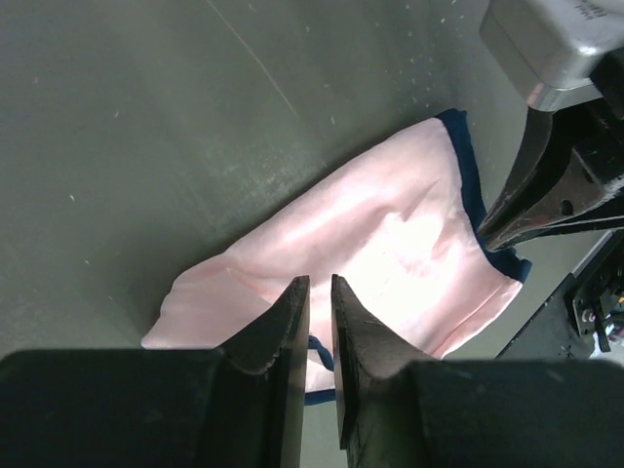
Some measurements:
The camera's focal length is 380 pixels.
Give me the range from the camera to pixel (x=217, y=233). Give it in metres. About 0.189 metres.
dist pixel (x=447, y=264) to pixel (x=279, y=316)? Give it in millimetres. 178 millimetres or so.
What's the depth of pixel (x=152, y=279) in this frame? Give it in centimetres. Maybe 17.7 centimetres.
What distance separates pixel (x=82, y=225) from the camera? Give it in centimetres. 15.9 centimetres.
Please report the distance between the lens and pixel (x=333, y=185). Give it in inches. About 8.1 inches.
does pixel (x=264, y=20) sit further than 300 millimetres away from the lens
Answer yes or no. no
